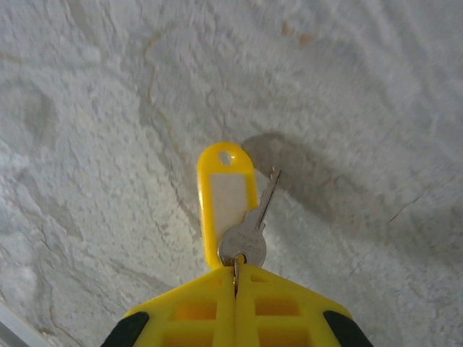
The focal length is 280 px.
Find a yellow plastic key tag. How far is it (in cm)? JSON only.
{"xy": [227, 189], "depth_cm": 10.3}
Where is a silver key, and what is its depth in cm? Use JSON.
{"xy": [243, 238], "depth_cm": 9.9}
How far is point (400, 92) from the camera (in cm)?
10.0
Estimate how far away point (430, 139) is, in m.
0.102
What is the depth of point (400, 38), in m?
0.097
